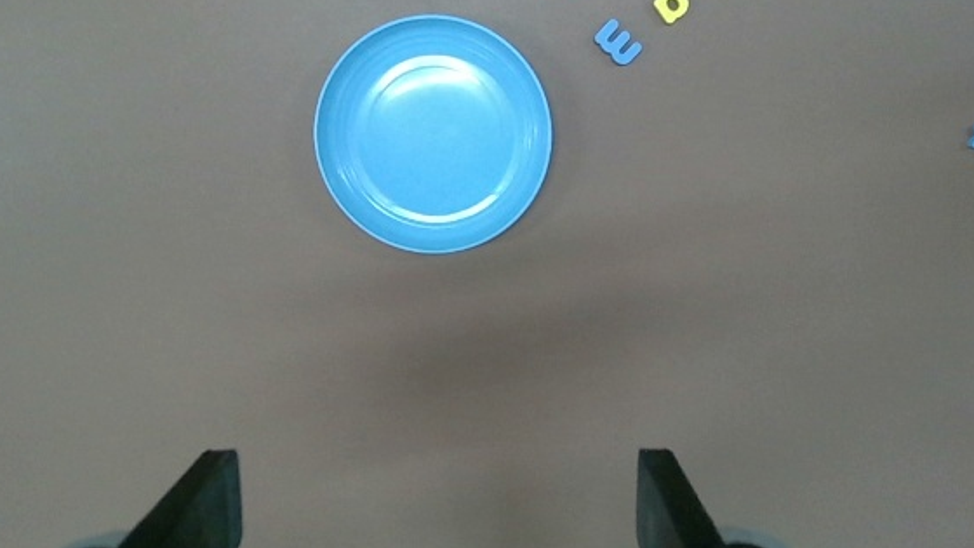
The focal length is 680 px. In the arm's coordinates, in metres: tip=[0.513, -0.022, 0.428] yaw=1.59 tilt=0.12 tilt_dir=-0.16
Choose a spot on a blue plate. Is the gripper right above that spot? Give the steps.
Blue plate: at (433, 119)
Where the gripper would land: (482, 180)
Gap right in the image ~ -0.040 m
Gap up in the image ~ 0.054 m
Image right, in the arm's axes = (cos(yaw), sin(yaw)) = (cos(1.59), sin(1.59)) = (-0.019, 1.000)
Image up, in the arm's axes = (-sin(yaw), cos(yaw)) = (-1.000, -0.019)
Move = gap right * image right + gap up * image up = -0.040 * (-0.019, 1.000) + 0.054 * (-1.000, -0.019) = (-0.053, -0.041) m
Goal = tip + move = (0.513, -0.022) + (-0.053, -0.041) = (0.460, -0.063) m
Length of the move = sqrt((-0.053)**2 + (-0.041)**2) = 0.067 m
Lined up (within 0.02 m)? 0.067 >= 0.02, so no
